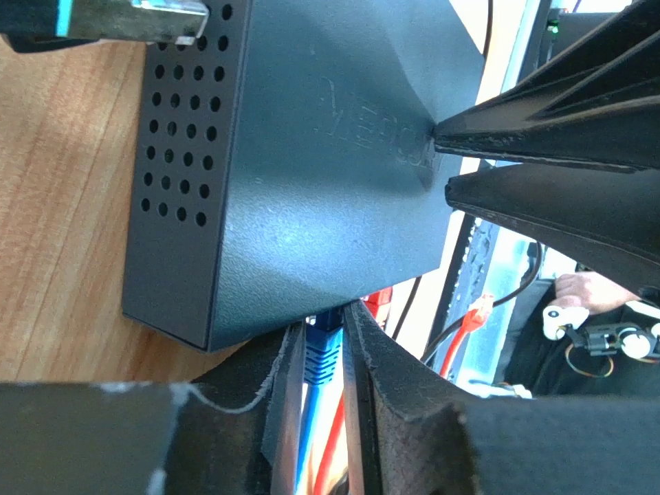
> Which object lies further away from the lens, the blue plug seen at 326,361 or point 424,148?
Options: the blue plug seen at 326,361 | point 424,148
point 424,148
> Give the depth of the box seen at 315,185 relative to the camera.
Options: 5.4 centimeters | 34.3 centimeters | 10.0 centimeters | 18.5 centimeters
10.0 centimeters
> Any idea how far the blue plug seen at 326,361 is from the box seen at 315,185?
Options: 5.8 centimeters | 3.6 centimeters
5.8 centimeters
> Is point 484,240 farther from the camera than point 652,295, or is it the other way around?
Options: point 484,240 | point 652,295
point 484,240
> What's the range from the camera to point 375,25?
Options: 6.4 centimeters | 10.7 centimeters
10.7 centimeters
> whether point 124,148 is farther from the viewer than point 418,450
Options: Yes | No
Yes
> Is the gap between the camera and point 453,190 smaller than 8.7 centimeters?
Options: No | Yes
No
